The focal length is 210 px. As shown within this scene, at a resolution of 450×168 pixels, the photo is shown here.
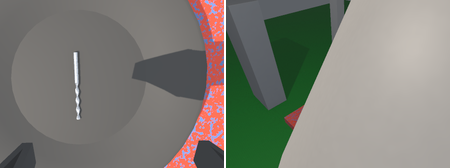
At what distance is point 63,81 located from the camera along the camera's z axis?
0.18 meters

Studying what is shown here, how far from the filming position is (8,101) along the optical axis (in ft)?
0.55

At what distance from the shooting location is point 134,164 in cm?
18.4

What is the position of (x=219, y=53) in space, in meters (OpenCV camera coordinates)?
(0.098, -0.028, 0.205)

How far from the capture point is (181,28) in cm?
17.4

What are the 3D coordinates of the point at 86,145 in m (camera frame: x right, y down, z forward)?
(-0.023, 0.055, 0.187)

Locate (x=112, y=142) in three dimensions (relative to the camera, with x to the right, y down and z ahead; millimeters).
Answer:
(0, 53, 190)

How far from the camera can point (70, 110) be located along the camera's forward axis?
0.595ft

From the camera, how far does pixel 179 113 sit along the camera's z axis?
184mm

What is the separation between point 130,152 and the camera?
18.7 cm

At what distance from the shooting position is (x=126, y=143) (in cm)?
18.9

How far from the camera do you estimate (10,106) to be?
17.0 centimetres

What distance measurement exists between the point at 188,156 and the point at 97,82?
11.8 cm
